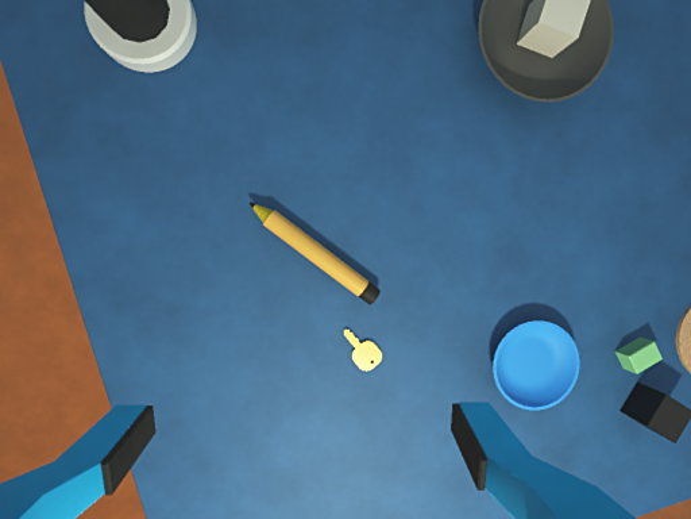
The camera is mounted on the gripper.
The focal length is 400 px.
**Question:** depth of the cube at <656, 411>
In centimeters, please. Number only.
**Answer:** 38.5

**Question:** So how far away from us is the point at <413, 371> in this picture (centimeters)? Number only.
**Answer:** 40.0

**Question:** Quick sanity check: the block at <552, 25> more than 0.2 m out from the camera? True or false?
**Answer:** true

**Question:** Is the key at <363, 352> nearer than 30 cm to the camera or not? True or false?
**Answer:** false

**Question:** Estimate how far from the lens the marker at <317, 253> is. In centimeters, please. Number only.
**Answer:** 36.9

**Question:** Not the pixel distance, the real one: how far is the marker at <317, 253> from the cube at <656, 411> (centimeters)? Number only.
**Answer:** 35.9

